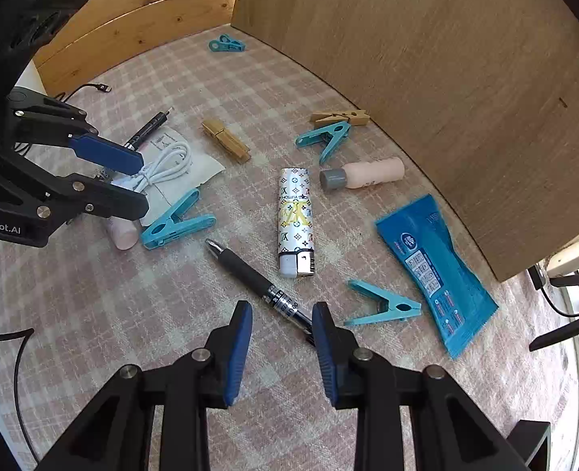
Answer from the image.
Operator: From this vantage point, how far off is the spot at 251,59?
A. 38.1 centimeters
B. 18.3 centimeters
C. 26.4 centimeters
Robot: C
Operator: Give the depth of the spot at 435,104 relative to the camera.
A. 28.7 centimeters
B. 50.6 centimeters
C. 16.2 centimeters
D. 89.4 centimeters
Robot: C
Operator: In this image, is the spot at 251,449 over 5.8 centimeters away from the camera?
A. Yes
B. No
Robot: A
Operator: Distance of the spot at 282,318 from camera < 11 centimeters?
A. No
B. Yes
Robot: A
Operator: What's the distance to the spot at 461,395 from the camera position?
A. 3.0 centimeters
B. 1.9 centimeters
C. 4.9 centimeters
Robot: C
Operator: Where along the depth axis is the spot at 269,245, counting from the camera?
A. 7.5 centimeters
B. 16.7 centimeters
C. 24.9 centimeters
D. 11.2 centimeters
Robot: B
Operator: What is the distance between the camera and the spot at 355,296?
A. 15.7 centimeters
B. 34.3 centimeters
C. 75.0 centimeters
Robot: A
